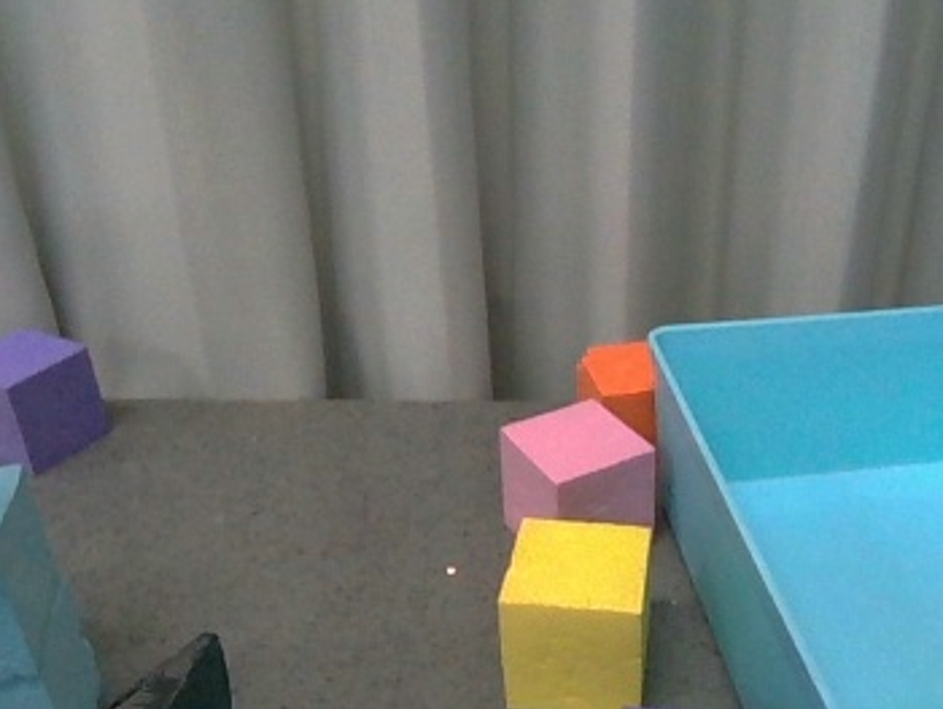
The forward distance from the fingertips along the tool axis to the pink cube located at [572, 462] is 0.37 m.
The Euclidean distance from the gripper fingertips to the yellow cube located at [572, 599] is 0.33 m.
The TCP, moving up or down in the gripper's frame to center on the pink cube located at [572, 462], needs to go 0.21 m down.
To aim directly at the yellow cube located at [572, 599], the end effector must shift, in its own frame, down.
